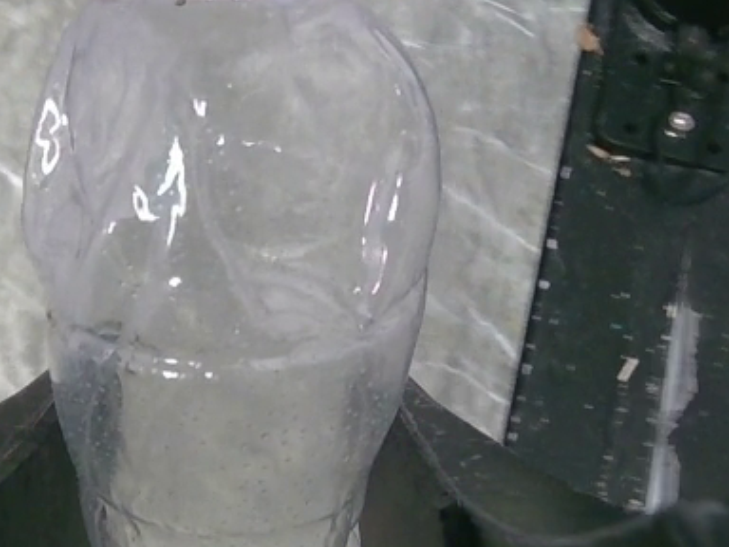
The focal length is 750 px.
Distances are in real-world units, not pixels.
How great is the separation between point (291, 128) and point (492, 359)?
0.281 meters

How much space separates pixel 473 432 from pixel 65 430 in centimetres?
5.4

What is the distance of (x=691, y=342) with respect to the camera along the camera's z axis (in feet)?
1.163

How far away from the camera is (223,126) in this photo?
3.08 inches

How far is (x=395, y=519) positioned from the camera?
9.5 centimetres

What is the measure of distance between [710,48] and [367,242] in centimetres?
37.1

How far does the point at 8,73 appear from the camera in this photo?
37.0 cm

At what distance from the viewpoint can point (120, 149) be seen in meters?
0.079

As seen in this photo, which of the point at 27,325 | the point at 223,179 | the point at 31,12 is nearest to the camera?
the point at 223,179

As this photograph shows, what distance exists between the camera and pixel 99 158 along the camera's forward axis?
79 millimetres

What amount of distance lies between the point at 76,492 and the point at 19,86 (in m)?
0.329

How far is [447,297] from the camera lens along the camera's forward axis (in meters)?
0.355

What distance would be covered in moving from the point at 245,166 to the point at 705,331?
1.069 ft

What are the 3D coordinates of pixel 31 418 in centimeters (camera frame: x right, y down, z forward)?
(-4.4, 1.9, 9.5)

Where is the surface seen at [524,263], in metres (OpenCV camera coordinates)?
(0.075, -0.005, 0.363)

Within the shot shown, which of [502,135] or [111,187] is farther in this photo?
[502,135]

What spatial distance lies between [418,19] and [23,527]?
1.191ft

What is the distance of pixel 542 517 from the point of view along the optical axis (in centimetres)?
6.9

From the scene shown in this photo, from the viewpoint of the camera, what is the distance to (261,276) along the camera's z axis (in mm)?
79

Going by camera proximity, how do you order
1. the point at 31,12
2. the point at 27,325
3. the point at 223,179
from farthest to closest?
the point at 31,12, the point at 27,325, the point at 223,179

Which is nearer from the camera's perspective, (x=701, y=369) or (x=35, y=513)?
(x=35, y=513)

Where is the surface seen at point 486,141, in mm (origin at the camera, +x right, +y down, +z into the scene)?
(60, -66, 380)

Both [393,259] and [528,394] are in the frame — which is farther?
[528,394]
